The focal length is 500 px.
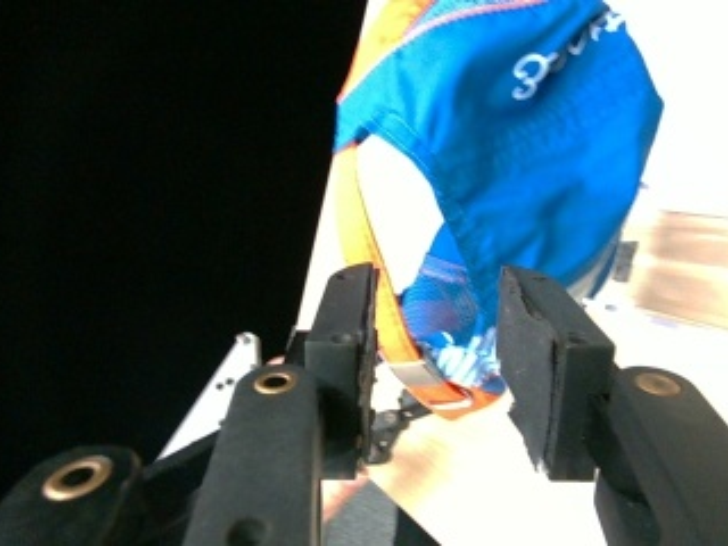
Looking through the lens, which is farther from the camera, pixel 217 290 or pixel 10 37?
pixel 217 290

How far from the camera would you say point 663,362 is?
27.7 cm

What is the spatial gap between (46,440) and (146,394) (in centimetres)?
21.5

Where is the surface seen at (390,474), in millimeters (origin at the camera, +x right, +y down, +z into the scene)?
(25, 186, 456)

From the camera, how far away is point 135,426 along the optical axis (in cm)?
123.0

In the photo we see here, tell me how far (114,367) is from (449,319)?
117.6cm

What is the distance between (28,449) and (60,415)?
0.091m

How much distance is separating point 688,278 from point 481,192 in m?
0.183

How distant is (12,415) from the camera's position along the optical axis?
1083 millimetres

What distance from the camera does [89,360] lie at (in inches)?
44.80

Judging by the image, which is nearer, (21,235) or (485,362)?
(485,362)

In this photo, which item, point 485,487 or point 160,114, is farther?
point 160,114

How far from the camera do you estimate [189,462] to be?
0.065 m

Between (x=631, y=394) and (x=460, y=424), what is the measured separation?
0.348 metres

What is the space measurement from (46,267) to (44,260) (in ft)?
0.048

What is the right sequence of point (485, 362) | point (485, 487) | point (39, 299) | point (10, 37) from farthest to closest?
1. point (39, 299)
2. point (10, 37)
3. point (485, 487)
4. point (485, 362)

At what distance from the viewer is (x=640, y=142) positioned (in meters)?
0.160

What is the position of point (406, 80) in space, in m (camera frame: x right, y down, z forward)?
(0.014, -0.064, 0.163)

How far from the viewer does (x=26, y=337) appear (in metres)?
1.061

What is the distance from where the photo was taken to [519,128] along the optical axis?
161mm

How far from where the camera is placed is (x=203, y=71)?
3.657 feet

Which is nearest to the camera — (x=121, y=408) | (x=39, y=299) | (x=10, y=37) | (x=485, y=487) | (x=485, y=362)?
(x=485, y=362)

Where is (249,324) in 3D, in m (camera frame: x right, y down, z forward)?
(-0.297, 0.134, 1.315)
